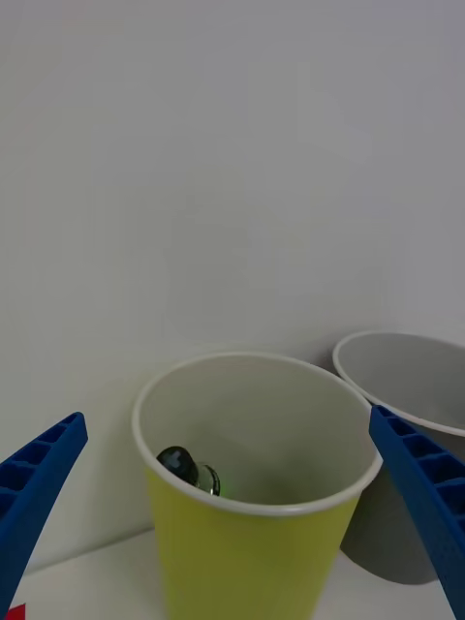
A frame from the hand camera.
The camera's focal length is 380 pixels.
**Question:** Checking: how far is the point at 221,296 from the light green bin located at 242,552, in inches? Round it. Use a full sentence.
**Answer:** The real-world distance between the point at 221,296 and the light green bin located at 242,552 is approximately 9 inches.

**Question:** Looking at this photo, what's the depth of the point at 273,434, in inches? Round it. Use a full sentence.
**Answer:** The picture puts the point at 273,434 at a depth of 17 inches.

